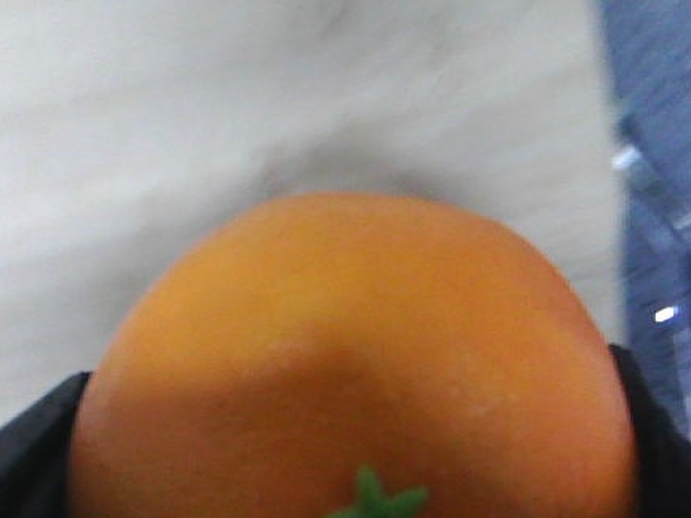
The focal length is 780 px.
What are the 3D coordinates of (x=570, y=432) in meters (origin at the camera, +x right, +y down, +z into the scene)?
(0.025, 0.019, 0.086)

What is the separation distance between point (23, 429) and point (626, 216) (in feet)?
0.435

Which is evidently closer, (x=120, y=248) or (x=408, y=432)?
(x=408, y=432)

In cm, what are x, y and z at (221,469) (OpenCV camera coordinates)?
(-1.3, 2.2, 8.2)

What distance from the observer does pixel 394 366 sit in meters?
0.083

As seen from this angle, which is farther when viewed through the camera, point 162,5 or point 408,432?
point 162,5

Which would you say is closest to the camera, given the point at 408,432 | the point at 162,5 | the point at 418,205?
the point at 408,432

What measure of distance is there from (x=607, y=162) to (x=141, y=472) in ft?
0.399

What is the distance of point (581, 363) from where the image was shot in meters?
0.092

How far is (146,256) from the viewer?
0.167m

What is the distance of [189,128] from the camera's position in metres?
0.166

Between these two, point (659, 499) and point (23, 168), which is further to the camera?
point (23, 168)

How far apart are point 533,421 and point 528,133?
0.311ft

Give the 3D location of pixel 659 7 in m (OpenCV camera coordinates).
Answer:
(0.072, -0.058, 0.180)

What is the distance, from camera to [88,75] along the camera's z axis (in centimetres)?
16.6

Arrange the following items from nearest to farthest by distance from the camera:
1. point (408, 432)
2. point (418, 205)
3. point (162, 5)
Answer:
1. point (408, 432)
2. point (418, 205)
3. point (162, 5)

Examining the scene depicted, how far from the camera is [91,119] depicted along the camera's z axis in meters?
0.166

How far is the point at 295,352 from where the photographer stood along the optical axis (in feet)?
0.277

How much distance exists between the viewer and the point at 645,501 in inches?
3.72

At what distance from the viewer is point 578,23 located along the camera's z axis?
0.166 m

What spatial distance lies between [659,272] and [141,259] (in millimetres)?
114

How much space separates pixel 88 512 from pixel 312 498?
0.029m
